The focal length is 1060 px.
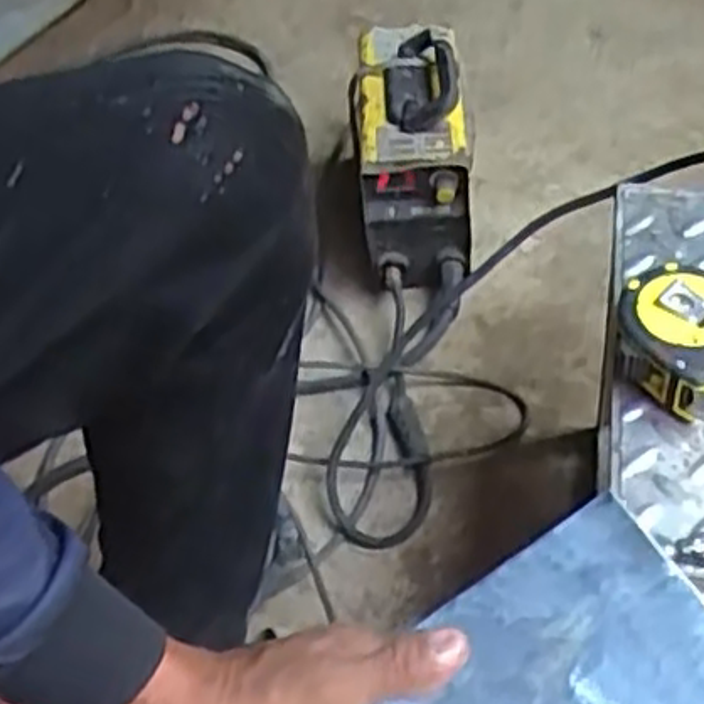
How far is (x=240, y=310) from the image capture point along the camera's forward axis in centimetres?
49.6

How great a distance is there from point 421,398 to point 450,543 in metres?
0.144

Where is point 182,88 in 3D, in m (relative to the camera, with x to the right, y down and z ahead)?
(-0.072, -0.113, 0.451)

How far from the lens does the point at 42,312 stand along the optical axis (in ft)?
1.500

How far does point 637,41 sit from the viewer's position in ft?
4.014

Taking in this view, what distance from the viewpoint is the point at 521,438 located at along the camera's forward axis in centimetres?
94.3

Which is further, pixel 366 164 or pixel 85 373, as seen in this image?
pixel 366 164

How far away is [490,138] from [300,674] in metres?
0.825

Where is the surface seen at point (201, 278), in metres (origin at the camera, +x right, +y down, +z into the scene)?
(-0.066, -0.033, 0.469)

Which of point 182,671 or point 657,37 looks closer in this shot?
point 182,671

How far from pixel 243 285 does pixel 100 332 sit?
66 mm

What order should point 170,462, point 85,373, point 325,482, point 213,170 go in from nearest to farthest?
point 213,170, point 85,373, point 170,462, point 325,482

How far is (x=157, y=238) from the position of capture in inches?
17.75

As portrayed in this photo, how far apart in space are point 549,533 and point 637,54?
0.875 meters

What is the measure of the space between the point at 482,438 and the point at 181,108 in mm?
582

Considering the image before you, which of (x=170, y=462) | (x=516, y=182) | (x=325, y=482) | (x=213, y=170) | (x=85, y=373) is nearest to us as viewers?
(x=213, y=170)

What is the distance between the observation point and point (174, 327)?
48.1 cm

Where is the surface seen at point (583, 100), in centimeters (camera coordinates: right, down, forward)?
(26.4, -28.7, 117.9)

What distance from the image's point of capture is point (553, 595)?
48.8 centimetres

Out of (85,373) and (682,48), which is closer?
(85,373)

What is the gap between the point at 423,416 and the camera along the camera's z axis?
98.3 centimetres

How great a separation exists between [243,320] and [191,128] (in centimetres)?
10.3

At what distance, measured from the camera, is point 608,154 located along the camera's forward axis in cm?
114.3
